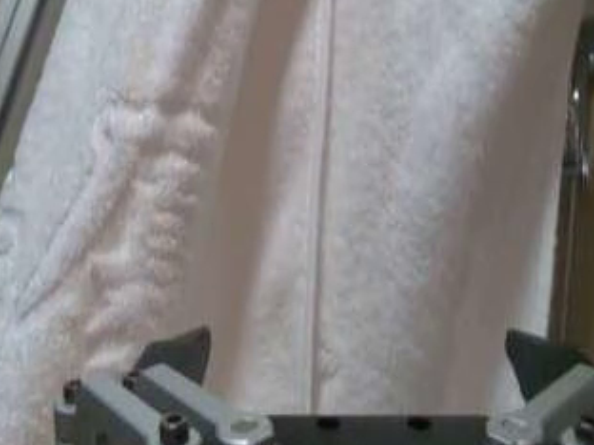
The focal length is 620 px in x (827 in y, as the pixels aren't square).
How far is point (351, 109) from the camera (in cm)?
34.3
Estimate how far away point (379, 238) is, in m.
0.318
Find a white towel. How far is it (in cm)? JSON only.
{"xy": [290, 147], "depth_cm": 33.8}
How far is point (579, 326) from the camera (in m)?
1.000
